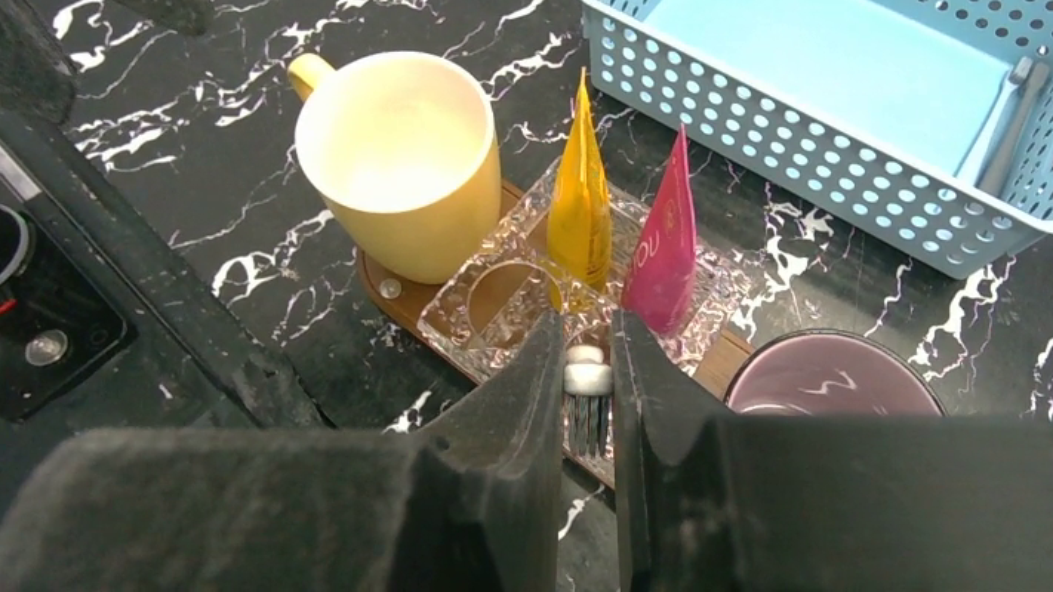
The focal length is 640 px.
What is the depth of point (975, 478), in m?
0.03
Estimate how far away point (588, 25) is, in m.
0.38
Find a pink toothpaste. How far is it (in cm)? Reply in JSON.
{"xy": [662, 237], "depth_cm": 22.4}
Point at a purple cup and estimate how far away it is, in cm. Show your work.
Location: (834, 378)
Opposite edges: (735, 372), (916, 372)
Size in pixels = 916 - 735 = 181 px
Physical size ≈ 7.0 cm
Distance = focal length · physical size / size in pixels = 640 · 7.0 / 181 = 24.8 cm
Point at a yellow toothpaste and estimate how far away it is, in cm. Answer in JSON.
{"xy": [579, 200], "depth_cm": 21.6}
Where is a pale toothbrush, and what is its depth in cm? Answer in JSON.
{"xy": [587, 378], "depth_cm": 12.2}
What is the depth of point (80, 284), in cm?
36.1
